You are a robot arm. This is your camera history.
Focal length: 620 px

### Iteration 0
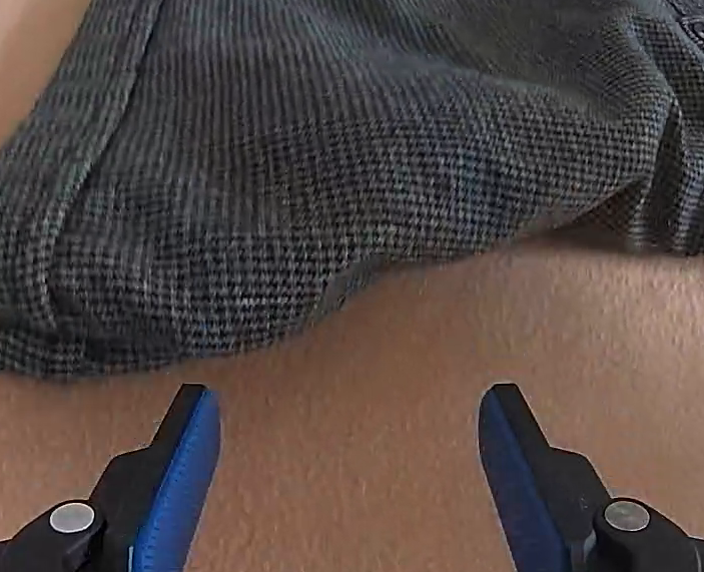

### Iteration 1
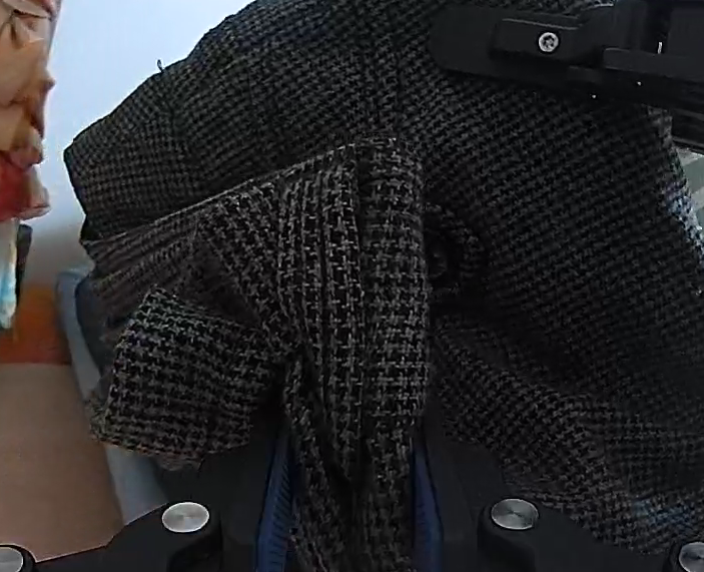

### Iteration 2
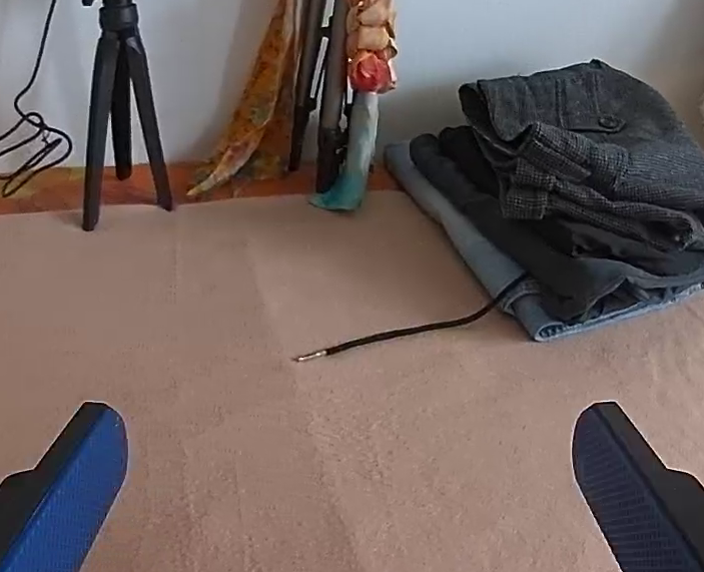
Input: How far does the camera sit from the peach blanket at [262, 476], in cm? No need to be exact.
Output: 32
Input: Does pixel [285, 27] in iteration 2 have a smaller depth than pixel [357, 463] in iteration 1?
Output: Nope
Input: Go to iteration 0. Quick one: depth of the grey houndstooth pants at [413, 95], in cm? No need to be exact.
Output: 18
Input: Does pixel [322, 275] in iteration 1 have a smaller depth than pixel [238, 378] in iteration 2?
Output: Yep
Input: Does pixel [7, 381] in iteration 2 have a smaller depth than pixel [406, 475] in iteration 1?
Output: Nope
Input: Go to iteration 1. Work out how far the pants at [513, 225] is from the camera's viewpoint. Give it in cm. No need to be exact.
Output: 13
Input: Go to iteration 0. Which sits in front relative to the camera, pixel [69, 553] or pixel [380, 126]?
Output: pixel [69, 553]
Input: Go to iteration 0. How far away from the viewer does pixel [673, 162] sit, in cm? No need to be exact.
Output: 19
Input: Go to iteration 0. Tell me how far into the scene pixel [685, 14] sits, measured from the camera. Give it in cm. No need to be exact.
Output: 27
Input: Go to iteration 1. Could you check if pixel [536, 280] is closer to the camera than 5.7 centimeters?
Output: Nope
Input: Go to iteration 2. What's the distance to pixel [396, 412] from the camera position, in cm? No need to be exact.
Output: 38
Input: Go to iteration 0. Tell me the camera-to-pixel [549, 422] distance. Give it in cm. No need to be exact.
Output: 17
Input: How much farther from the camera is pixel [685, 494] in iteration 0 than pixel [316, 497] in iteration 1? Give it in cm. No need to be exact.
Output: 6
